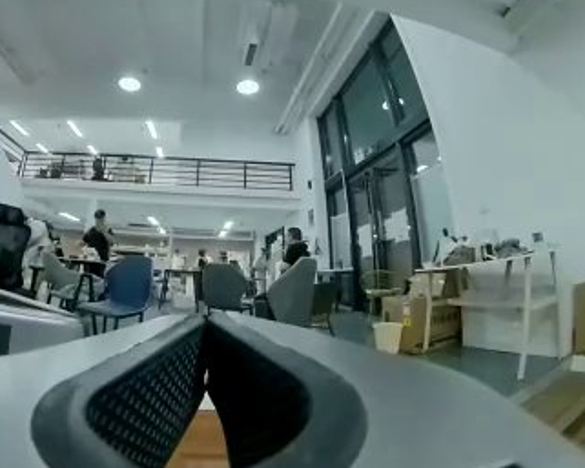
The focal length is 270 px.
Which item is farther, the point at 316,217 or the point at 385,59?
the point at 316,217

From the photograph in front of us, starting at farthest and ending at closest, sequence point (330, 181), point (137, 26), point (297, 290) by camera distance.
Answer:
point (330, 181) → point (137, 26) → point (297, 290)

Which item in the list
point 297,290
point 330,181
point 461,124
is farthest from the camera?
point 330,181

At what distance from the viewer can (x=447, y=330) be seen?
100.26 inches

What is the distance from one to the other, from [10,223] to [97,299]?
1.034 meters

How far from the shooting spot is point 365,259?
5001 mm

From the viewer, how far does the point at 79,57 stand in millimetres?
3934

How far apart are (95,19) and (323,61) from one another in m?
4.709

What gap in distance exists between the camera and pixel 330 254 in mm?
6091

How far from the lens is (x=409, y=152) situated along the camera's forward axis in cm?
390.7

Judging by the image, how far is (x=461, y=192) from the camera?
8.993 feet

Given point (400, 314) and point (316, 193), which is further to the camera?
point (316, 193)

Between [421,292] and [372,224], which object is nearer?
[421,292]

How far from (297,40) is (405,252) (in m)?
4.321

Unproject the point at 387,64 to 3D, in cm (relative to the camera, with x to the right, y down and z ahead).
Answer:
(173.7, -269.9, 408.3)

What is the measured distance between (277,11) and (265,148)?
346.2 centimetres

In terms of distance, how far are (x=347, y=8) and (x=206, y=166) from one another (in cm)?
457.1

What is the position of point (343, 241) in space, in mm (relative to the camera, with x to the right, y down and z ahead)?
(1016, 153, 5662)

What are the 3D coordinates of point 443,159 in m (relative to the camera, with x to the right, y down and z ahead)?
(1.695, -0.741, 2.916)

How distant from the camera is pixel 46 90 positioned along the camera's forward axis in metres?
4.353

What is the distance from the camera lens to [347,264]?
216.99 inches

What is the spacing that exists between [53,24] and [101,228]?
4.423 m

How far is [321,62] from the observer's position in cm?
489.2
